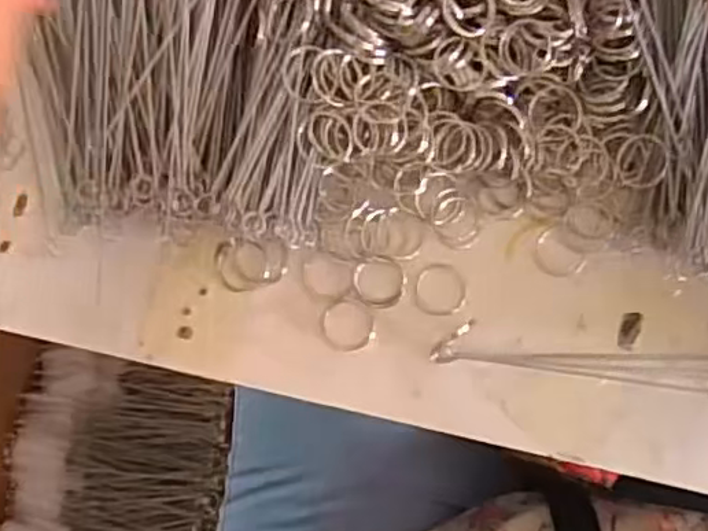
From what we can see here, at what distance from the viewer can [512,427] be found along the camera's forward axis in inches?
14.62

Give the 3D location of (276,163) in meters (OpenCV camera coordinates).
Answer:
(-0.034, -0.045, 0.369)

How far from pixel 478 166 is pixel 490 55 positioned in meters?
0.050

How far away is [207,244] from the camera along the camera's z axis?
1.270 ft

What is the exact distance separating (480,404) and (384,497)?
95 millimetres

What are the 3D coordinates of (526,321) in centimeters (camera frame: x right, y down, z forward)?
(8.2, 2.7, 37.6)

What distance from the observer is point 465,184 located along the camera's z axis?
0.382 m

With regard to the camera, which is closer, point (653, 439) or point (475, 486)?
point (653, 439)

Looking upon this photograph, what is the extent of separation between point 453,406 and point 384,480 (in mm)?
84

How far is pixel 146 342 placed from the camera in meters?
0.385

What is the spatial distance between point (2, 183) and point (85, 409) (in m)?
0.559

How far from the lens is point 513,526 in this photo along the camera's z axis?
401 millimetres

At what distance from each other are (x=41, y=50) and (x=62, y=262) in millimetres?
98

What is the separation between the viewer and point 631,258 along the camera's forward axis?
1.236ft

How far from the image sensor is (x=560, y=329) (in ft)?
1.231

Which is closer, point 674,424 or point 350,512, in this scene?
point 674,424

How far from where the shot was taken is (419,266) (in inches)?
15.00

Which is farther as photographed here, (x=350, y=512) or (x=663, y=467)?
(x=350, y=512)

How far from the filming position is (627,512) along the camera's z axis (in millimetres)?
409

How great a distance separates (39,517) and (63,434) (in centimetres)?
8.7

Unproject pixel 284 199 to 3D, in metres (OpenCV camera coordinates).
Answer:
(-0.031, -0.030, 0.370)
